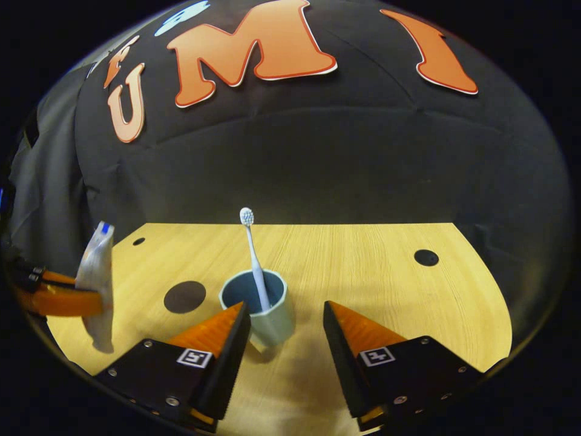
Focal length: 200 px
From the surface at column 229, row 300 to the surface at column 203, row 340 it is 119 millimetres.
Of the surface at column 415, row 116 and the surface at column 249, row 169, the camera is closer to the surface at column 415, row 116.
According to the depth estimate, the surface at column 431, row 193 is 336 millimetres from the camera.
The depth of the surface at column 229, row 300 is 195 millimetres.
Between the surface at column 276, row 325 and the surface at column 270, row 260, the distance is 199 millimetres.
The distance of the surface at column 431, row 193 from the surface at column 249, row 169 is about 403 millimetres.
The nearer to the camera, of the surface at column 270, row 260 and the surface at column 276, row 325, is the surface at column 276, row 325.
